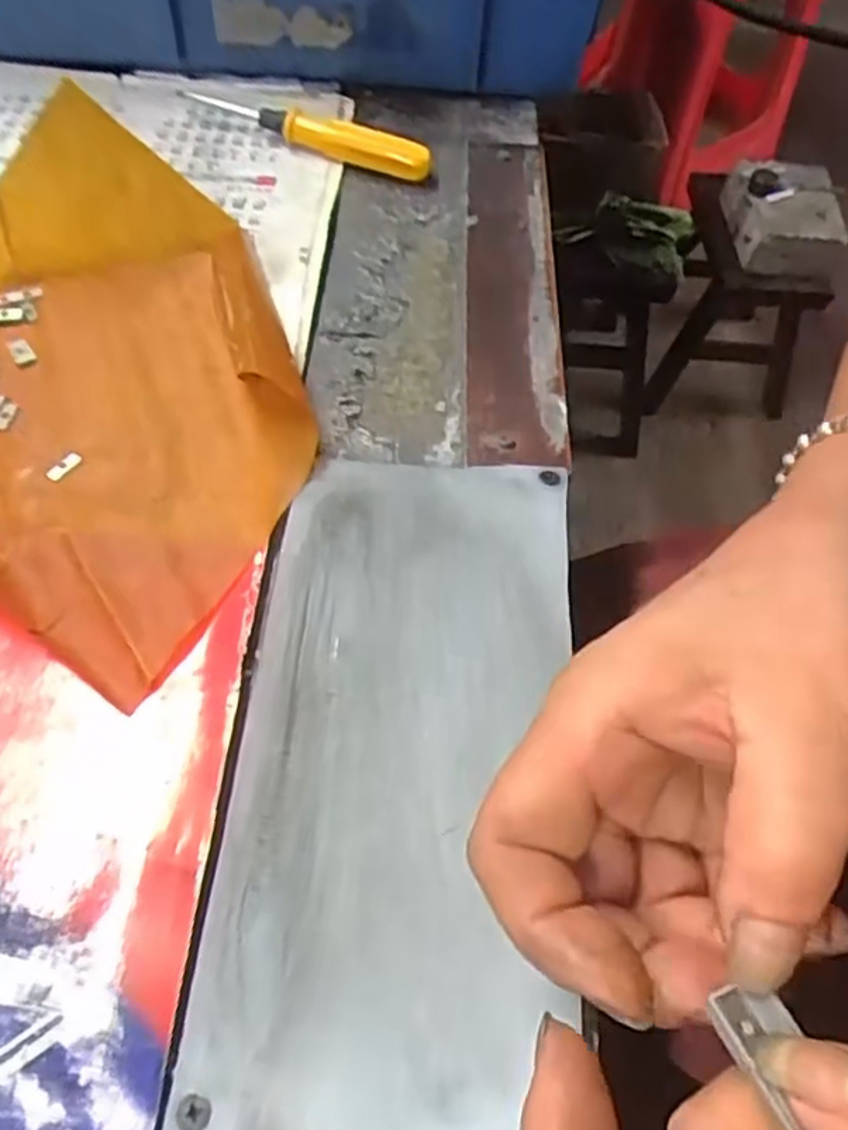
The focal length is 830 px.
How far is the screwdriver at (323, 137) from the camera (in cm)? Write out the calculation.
Opposite edges: (184, 94), (431, 168)
Physical span across the line of sight ≈ 12.2 cm
Span in pixels = sqrt((431 - 184)^2 + (168 - 94)^2) = 258 px
Depth = focal length * physical span / span in pixels = 830 * 12.2 / 258 = 39.2 cm
